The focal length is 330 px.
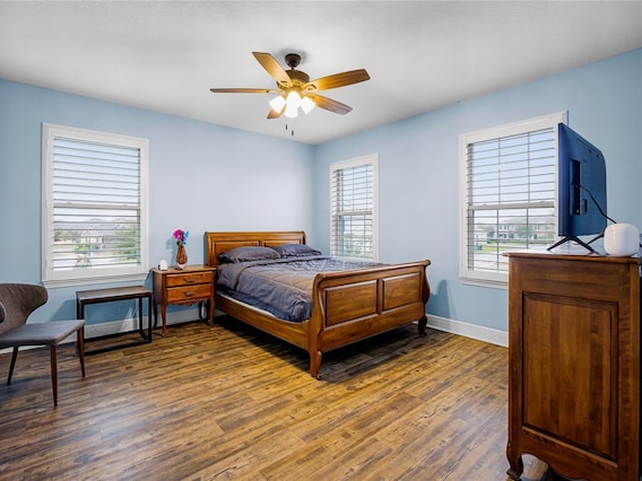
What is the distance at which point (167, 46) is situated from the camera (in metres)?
2.62

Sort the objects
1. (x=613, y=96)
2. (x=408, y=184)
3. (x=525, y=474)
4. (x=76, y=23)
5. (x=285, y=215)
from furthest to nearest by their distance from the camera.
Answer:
(x=285, y=215) → (x=408, y=184) → (x=613, y=96) → (x=76, y=23) → (x=525, y=474)

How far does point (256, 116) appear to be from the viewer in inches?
168

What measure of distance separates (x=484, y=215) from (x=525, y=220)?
0.42 meters

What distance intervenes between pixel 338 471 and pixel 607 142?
10.9 feet

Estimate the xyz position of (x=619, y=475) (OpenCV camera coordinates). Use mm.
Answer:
(1192, 941, 1326)

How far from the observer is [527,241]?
3.35m

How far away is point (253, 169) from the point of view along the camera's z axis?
4.99 metres

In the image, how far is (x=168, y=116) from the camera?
13.7 feet

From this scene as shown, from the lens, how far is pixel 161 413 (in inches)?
85.3

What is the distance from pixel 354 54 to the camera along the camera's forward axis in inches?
108

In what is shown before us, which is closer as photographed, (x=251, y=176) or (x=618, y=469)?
(x=618, y=469)

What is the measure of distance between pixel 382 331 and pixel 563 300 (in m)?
1.98

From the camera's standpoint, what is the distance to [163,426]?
6.65ft

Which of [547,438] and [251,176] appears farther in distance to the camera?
[251,176]

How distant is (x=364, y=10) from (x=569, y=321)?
2.18 metres

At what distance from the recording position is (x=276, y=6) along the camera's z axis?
7.03ft

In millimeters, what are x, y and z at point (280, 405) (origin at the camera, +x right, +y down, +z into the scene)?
(-281, 1151, 2273)

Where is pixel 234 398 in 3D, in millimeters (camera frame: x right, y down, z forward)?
(-632, 1149, 2379)

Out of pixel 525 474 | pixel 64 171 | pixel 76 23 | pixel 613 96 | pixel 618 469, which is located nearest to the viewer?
pixel 618 469

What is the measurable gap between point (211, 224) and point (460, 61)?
11.5 feet

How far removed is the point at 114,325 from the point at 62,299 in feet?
1.94

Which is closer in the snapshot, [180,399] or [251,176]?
[180,399]
